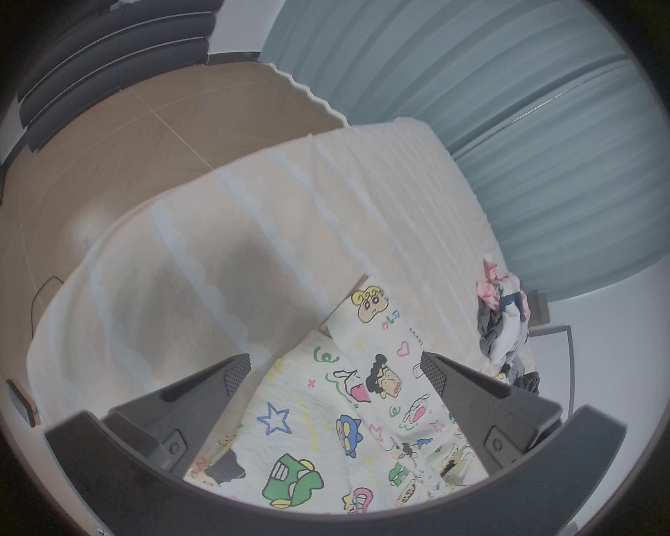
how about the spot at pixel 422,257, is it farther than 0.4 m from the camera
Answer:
no
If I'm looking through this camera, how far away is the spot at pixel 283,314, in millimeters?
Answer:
152
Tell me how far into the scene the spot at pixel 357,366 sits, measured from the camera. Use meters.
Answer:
0.174
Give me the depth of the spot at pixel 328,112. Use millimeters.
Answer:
1103
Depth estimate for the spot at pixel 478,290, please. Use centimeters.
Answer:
42.9
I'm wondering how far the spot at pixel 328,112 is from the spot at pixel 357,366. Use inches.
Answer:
61.8
